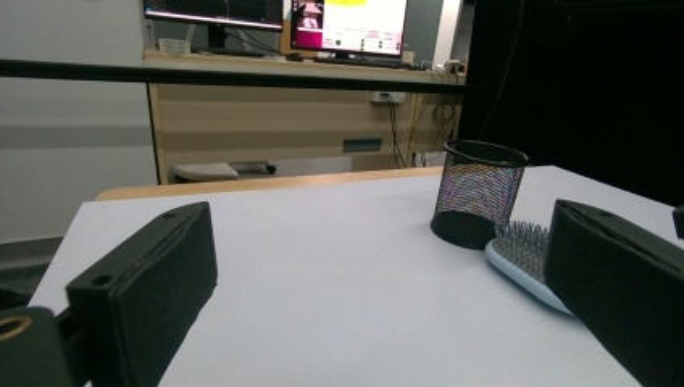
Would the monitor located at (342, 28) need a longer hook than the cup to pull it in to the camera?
yes
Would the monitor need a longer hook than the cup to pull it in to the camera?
yes
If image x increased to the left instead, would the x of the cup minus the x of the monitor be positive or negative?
negative
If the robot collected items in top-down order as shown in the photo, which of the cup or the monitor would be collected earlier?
the monitor
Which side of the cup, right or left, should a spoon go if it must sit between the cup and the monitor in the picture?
left
